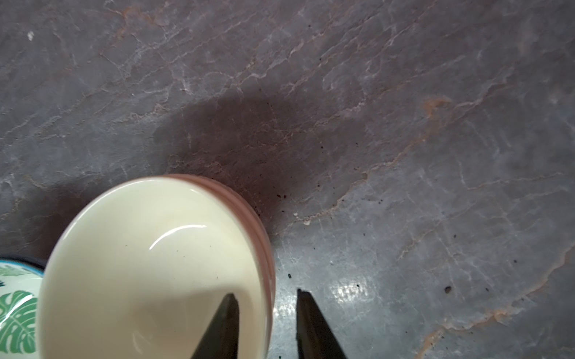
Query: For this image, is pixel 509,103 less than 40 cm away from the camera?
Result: yes
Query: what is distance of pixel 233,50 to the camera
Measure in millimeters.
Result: 193 mm
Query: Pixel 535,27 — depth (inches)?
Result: 8 in
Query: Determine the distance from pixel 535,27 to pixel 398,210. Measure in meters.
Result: 0.16 m
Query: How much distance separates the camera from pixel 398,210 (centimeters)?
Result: 20 cm
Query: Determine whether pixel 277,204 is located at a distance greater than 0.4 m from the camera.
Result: no
